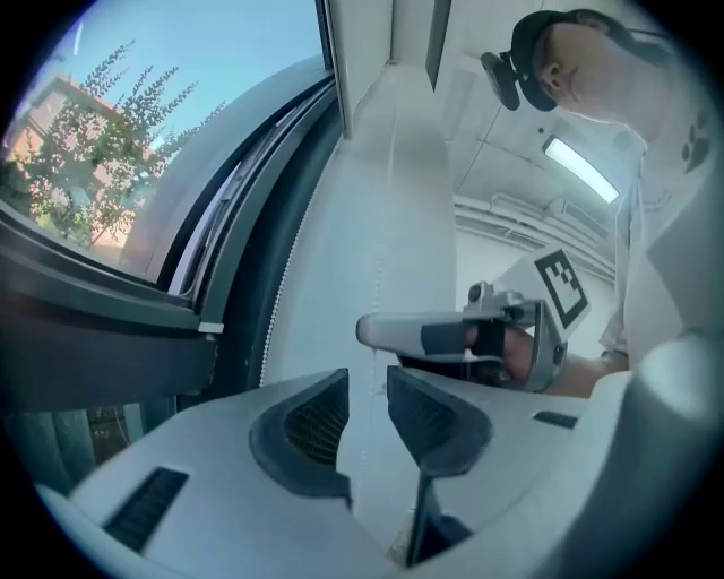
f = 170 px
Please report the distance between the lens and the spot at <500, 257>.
1.837 metres

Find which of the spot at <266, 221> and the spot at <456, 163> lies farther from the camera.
The spot at <456, 163>

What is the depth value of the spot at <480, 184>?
1.531 metres

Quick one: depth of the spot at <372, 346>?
0.119 metres

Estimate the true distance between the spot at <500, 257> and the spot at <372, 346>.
2.492 metres

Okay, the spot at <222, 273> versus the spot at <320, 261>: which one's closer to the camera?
The spot at <222, 273>

